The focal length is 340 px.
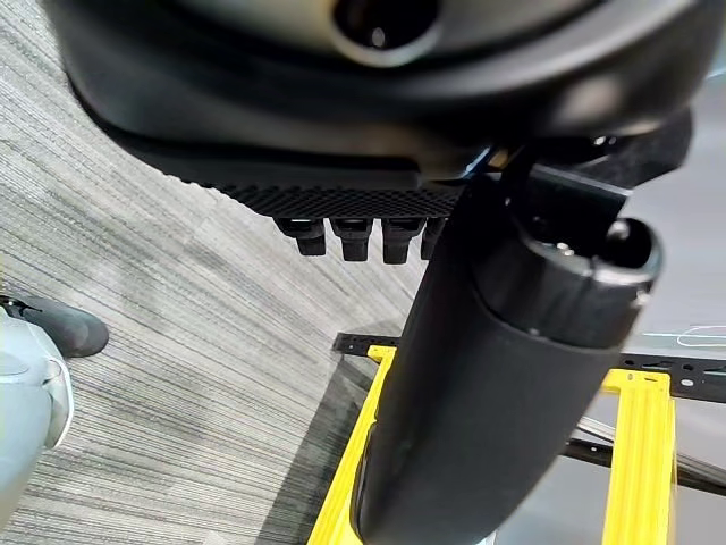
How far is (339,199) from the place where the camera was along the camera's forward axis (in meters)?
0.09

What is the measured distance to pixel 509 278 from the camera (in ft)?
0.18

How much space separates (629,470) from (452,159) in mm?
497

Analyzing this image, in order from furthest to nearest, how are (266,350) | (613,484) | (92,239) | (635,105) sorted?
(266,350)
(92,239)
(613,484)
(635,105)

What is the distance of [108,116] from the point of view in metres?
0.06

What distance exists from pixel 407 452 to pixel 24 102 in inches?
26.74

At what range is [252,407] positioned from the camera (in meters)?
0.67

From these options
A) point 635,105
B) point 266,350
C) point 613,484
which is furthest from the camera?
point 266,350

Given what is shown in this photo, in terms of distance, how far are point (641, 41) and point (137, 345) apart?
0.67m

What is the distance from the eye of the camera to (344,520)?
56.2 cm

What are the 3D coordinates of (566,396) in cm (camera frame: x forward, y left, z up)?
(6.2, -3.4, -2.0)

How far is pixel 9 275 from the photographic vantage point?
442mm

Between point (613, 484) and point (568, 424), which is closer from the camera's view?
point (568, 424)

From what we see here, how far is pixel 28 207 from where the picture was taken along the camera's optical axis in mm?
455

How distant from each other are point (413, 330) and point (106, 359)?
0.62 metres

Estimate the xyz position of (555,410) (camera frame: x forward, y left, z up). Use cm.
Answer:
(6.4, -3.3, -2.3)

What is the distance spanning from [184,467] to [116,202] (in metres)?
0.45

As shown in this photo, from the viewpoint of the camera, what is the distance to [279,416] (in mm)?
716

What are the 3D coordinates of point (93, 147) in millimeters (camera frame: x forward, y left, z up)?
(505, 427, 205)

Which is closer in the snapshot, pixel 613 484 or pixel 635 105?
pixel 635 105

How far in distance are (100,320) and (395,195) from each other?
607mm

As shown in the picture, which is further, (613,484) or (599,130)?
(613,484)

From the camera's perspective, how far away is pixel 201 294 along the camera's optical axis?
61.1cm
